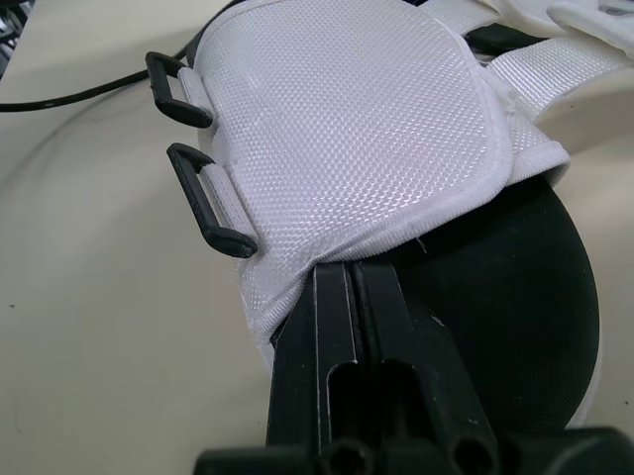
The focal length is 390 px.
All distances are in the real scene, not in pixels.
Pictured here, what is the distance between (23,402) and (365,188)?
4.45 inches

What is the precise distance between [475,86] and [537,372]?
0.08 m

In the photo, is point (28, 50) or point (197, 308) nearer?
point (197, 308)

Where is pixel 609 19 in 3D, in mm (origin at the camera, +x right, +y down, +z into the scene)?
(91, -70, 118)

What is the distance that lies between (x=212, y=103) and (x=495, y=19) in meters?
0.11

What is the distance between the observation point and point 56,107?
0.23 metres

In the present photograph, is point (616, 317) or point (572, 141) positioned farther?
point (572, 141)

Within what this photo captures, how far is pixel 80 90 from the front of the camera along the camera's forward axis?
23.2 centimetres

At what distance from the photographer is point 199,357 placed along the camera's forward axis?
10.8 centimetres

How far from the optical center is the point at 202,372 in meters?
0.10

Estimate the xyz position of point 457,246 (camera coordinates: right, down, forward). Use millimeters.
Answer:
(40, 1, 109)

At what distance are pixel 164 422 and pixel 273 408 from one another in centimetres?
5.7

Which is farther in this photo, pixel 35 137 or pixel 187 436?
pixel 35 137

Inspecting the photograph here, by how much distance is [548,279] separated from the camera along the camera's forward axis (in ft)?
0.34

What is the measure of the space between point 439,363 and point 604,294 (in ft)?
0.23

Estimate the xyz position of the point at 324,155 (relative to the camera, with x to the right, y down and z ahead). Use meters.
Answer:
(0.002, -0.022, 0.099)

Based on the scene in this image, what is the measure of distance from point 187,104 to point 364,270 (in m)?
0.08

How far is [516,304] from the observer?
9.9 centimetres

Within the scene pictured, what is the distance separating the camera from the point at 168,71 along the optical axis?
13.0cm

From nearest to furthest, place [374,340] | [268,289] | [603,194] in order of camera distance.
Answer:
[374,340], [268,289], [603,194]

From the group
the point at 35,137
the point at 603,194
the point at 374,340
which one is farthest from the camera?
the point at 35,137

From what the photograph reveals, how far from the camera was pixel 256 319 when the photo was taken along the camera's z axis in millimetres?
95

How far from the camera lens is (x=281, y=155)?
103 millimetres
